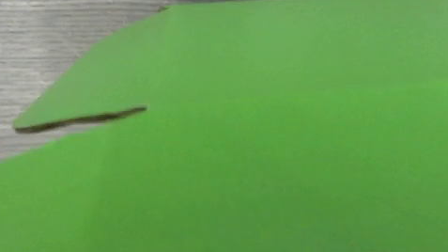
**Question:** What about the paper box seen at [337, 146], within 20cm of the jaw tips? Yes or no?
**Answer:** yes

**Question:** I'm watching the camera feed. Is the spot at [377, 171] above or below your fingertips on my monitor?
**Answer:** below

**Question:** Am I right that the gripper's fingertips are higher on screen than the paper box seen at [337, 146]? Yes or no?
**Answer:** yes

